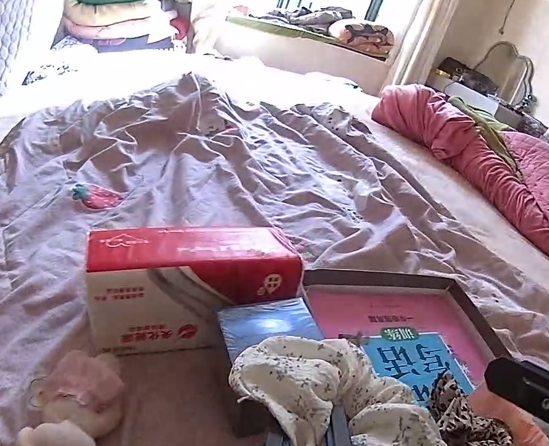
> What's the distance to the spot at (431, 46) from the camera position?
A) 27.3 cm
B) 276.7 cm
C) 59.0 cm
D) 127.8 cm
B)
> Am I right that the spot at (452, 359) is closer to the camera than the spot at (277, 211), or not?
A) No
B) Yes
B)
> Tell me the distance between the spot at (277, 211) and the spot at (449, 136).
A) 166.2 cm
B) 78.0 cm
B)
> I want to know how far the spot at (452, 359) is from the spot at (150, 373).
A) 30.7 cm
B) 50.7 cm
A)
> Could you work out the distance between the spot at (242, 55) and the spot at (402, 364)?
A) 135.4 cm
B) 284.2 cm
B)
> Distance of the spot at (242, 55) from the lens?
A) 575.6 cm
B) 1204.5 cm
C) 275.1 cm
C)
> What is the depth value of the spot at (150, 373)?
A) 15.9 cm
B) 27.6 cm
B)
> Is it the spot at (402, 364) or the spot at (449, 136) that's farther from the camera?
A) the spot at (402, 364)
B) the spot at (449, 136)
B)
